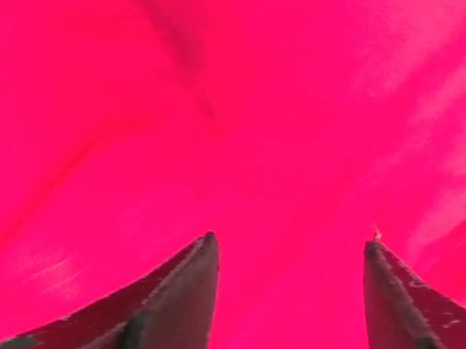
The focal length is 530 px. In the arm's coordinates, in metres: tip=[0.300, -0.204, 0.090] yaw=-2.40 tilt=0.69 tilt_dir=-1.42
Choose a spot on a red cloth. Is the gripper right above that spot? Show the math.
Red cloth: at (287, 60)
Where the gripper would land: (218, 177)
Gap right in the picture ≈ 0.031 m
Gap up in the picture ≈ 0.047 m
Picture right, in the arm's axes = (cos(yaw), sin(yaw)) = (cos(-2.40), sin(-2.40)) = (-0.737, -0.675)
Picture up, in the arm's axes = (-sin(yaw), cos(yaw)) = (0.675, -0.737)
Move = gap right × picture right + gap up × picture up = 0.031 × (-0.737, -0.675) + 0.047 × (0.675, -0.737) = (0.009, -0.056) m
New position = tip + move = (0.300, -0.204) + (0.009, -0.056) = (0.309, -0.260) m
Length of the move = √(0.009² + (-0.056)²) = 0.057 m
Lined up (within 0.02 m)? 0.057 ≥ 0.02, so no
